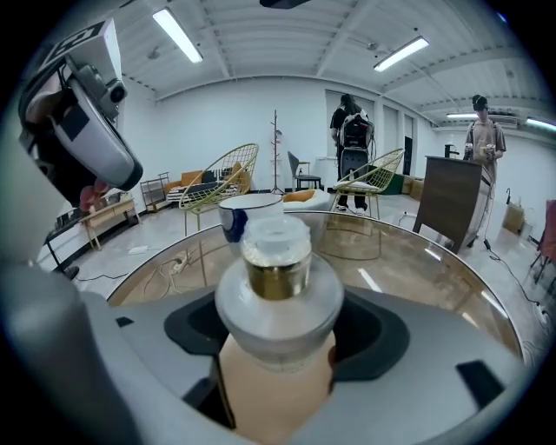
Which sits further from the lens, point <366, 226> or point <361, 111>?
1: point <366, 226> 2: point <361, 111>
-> 2
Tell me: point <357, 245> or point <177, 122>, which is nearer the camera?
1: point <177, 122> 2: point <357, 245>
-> 2
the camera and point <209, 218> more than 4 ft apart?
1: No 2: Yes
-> 2
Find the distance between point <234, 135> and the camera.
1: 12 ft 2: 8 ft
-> 2
